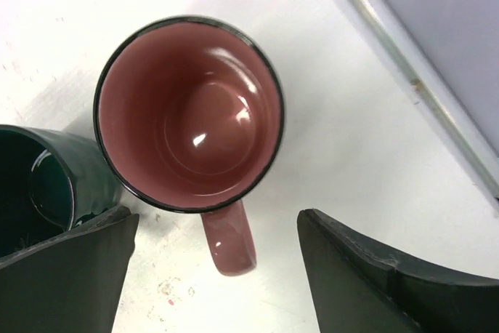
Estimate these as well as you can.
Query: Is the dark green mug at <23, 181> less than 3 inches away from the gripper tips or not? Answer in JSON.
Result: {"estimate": false}
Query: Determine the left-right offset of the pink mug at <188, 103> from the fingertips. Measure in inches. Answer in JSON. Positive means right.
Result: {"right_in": -0.9}
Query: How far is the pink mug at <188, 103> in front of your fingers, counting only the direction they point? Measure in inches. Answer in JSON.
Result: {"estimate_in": 4.7}
